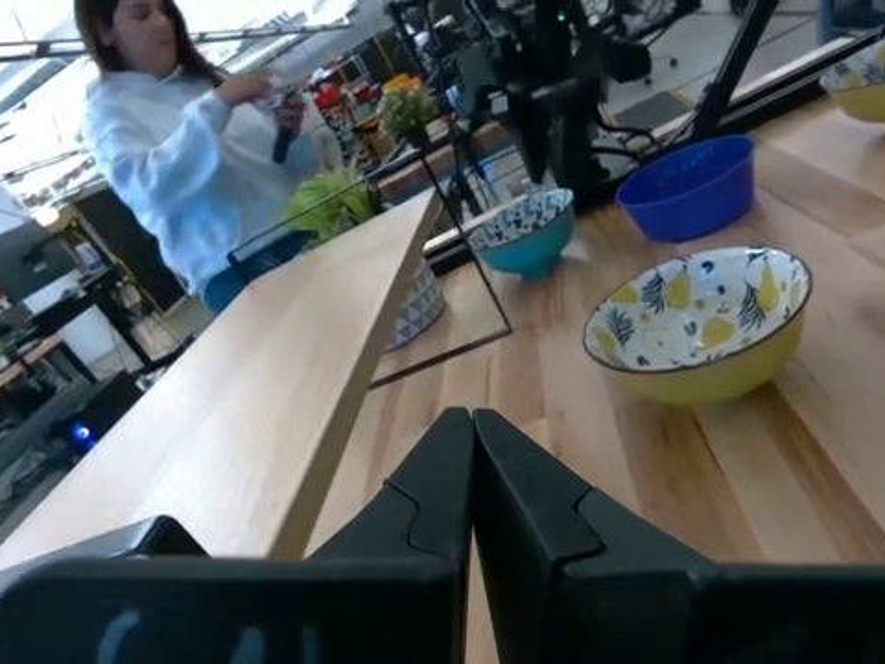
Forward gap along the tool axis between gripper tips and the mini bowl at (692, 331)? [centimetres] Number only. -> 25.5
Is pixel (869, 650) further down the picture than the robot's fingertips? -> yes
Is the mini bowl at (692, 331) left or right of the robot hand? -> right
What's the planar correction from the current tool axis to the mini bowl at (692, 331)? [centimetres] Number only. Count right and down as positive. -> [15.6, 6.8]
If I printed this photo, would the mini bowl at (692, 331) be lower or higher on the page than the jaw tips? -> higher
